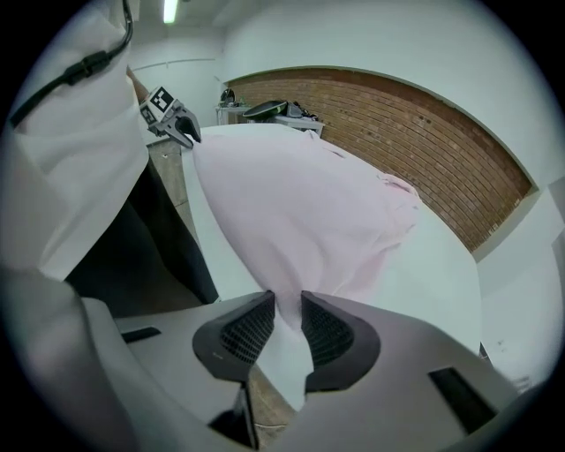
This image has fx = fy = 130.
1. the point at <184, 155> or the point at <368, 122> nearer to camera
The point at <184, 155>
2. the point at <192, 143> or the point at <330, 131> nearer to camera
The point at <192, 143>
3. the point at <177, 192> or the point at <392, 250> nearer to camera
The point at <392, 250>
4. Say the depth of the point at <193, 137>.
Around 0.318 m
